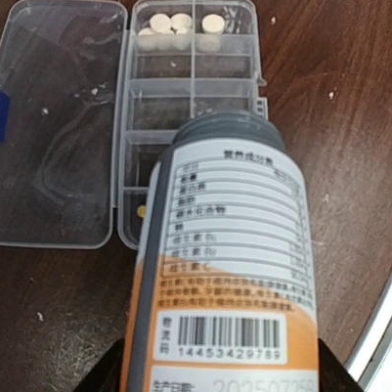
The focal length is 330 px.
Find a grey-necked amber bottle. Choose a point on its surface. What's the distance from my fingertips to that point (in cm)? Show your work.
Where the fingertips would meet: at (217, 358), depth ≈ 9.3 cm
Grey-necked amber bottle: at (225, 266), depth ≈ 7.0 cm
Forward = object depth - fingertip depth = 7.0 - 9.3 = -2.3 cm
Right of the fingertips ≈ 0.1 cm
Down from the fingertips ≈ -3.6 cm
Distance = √(forward² + right² + down²) = √((-2.3)² + 0.1² + (-3.6)²) = 4.3 cm
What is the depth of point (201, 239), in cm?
7.4
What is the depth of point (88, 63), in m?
0.162
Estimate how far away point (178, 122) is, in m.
0.155
